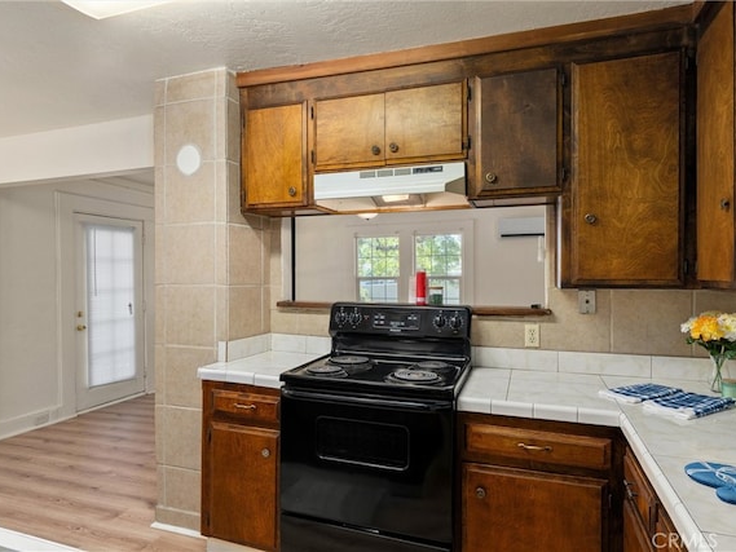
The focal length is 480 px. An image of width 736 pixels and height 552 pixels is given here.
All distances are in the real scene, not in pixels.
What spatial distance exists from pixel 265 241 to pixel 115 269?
3.11 meters

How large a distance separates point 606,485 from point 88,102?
328cm

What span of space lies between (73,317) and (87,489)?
209cm

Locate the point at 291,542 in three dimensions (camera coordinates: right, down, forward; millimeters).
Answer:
(-323, 1126, 2002)

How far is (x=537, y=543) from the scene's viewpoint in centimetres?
169

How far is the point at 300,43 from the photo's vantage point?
7.00 ft

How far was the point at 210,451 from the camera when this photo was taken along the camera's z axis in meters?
2.23

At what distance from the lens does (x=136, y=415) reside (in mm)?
4594

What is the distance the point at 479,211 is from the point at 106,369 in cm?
422

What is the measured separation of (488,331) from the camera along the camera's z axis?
2.38m

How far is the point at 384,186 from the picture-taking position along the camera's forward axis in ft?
7.14

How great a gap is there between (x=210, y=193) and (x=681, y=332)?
2.31 meters

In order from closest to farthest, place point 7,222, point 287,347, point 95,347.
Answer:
point 287,347
point 7,222
point 95,347

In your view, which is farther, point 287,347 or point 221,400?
point 287,347

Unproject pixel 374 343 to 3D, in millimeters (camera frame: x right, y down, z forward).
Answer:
(32, 346, 2447)

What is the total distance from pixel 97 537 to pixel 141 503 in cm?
37

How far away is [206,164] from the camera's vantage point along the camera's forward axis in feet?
7.99

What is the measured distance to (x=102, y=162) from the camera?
322 cm

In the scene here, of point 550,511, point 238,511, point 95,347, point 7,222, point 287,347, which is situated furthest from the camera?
point 95,347

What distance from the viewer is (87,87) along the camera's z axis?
2.59 m

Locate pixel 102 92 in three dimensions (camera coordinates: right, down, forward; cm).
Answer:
(-151, -105, 268)

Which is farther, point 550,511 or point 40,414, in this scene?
point 40,414

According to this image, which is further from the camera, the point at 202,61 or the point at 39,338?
the point at 39,338
